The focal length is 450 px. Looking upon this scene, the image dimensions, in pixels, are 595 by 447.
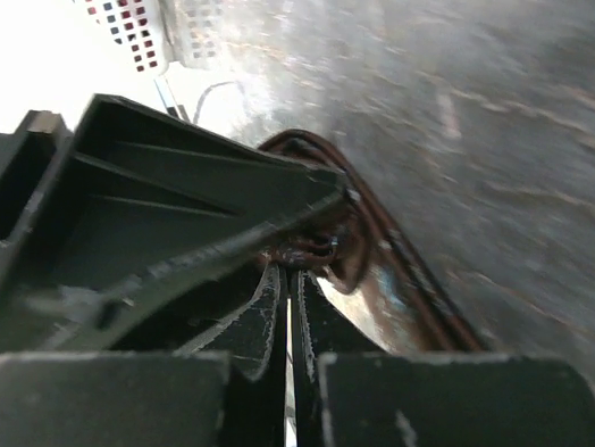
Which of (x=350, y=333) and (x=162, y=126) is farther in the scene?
(x=162, y=126)

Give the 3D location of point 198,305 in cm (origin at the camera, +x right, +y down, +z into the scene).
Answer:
(-3.4, 2.8, 15.2)

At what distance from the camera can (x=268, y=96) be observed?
0.205m

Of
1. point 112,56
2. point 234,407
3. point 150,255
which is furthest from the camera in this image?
point 112,56

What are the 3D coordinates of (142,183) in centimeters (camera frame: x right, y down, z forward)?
(-4.3, -1.1, 12.3)

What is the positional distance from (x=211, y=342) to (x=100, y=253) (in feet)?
0.169

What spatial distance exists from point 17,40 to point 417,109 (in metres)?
0.653

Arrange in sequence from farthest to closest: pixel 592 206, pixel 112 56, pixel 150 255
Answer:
pixel 112 56 → pixel 150 255 → pixel 592 206

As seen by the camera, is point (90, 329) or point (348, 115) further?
point (348, 115)

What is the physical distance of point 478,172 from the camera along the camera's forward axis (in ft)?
0.309

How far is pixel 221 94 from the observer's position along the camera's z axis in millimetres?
295

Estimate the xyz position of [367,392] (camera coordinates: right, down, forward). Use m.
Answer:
(0.005, 0.012, 0.033)

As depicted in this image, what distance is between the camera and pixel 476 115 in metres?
0.089

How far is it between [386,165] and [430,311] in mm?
43

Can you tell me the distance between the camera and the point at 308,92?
0.534ft

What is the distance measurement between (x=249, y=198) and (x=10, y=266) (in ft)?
0.207

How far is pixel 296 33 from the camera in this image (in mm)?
156

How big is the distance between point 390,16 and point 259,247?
0.069 meters

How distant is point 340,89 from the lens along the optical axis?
5.48 inches

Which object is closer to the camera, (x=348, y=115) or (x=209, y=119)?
(x=348, y=115)

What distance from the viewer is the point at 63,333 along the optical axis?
0.096 meters

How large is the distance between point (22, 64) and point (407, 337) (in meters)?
0.668

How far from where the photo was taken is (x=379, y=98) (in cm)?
12.0
